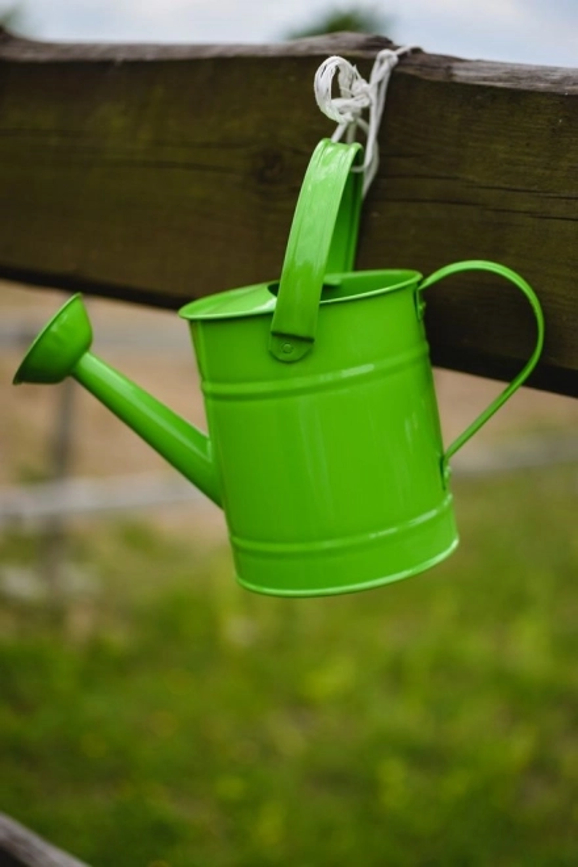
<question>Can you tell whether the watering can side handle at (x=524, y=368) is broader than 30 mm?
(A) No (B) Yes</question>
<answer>(B) Yes</answer>
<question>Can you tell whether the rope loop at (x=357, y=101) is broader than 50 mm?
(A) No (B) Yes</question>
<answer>(A) No</answer>
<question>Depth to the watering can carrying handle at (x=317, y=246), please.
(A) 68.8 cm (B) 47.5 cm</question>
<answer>(A) 68.8 cm</answer>
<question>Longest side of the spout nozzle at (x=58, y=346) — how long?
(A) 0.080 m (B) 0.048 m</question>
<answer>(B) 0.048 m</answer>
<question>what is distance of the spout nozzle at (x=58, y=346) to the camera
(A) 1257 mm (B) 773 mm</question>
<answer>(B) 773 mm</answer>
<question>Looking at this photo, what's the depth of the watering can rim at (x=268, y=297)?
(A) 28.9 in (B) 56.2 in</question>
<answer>(A) 28.9 in</answer>
